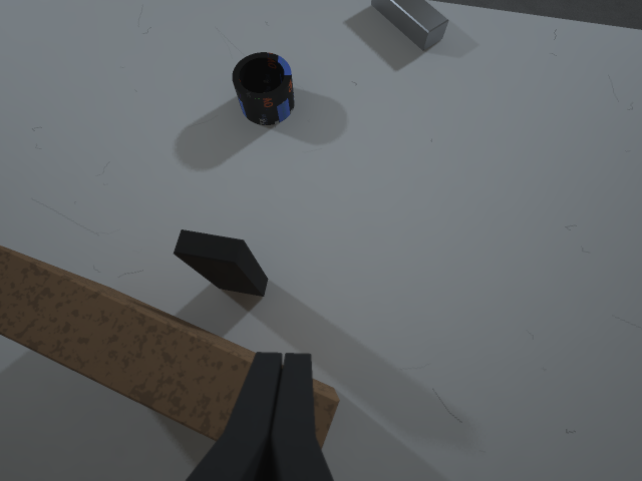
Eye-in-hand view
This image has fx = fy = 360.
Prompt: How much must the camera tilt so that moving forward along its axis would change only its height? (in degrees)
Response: 20

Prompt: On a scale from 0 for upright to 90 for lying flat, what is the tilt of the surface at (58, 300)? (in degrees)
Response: 90

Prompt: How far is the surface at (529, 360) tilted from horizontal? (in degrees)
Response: 0

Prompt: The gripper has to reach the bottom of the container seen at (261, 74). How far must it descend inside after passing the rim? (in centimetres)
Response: 2.3

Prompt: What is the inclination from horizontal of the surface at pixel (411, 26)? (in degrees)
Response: 89

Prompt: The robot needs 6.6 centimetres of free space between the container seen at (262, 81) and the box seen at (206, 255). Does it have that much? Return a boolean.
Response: true

